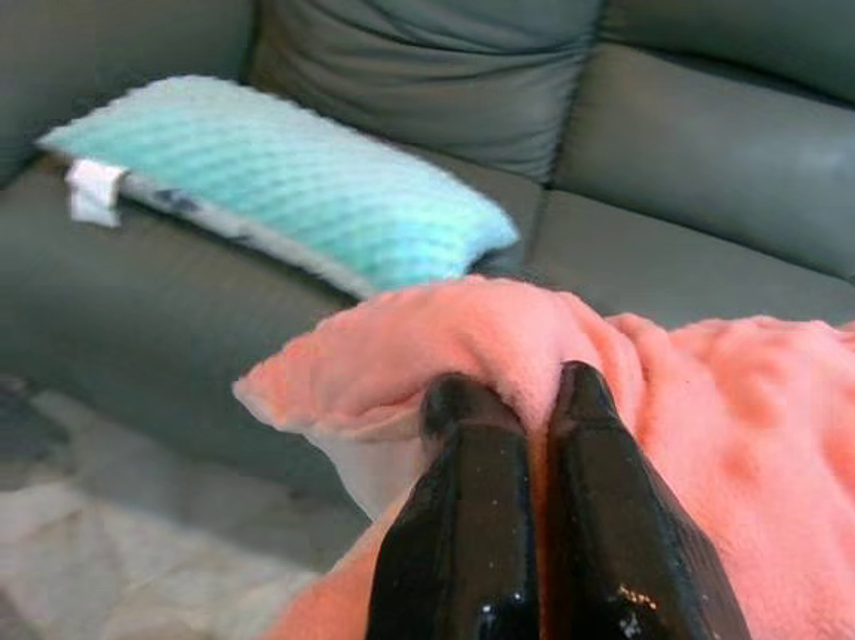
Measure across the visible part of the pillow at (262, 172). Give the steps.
Physical size ≈ 41.4 cm
Edge pixels: (109, 106), (471, 263)
Size in the image = sqrt((471 - 109)^2 + (263 - 106)^2) = 395 px
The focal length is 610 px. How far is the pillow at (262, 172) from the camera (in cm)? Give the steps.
Distance from the camera = focal length * physical size / size in the image = 610 * 41.4 / 395 = 63.9 cm
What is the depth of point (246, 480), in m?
0.97
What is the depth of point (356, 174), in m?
0.64
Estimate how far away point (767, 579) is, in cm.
8.4
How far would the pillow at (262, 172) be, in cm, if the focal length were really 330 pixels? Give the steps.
Distance from the camera = focal length * physical size / size in the image = 330 * 41.4 / 395 = 34.6 cm
